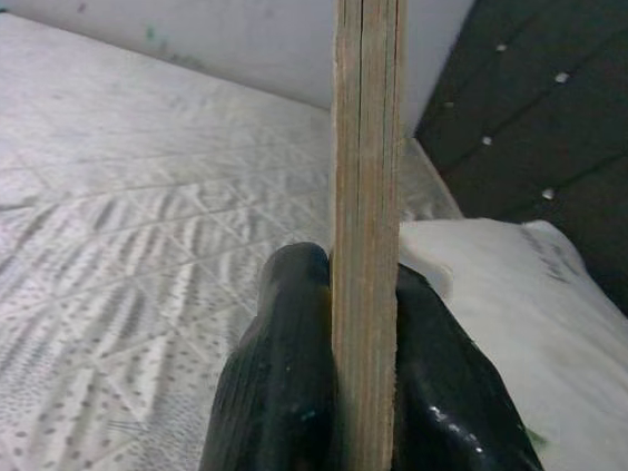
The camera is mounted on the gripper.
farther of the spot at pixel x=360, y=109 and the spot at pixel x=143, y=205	The spot at pixel x=143, y=205.
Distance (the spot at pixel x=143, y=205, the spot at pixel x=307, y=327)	72 cm.
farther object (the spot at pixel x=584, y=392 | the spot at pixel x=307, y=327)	The spot at pixel x=584, y=392.
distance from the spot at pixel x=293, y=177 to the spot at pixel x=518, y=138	47 cm.
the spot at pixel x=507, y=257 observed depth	61 cm.
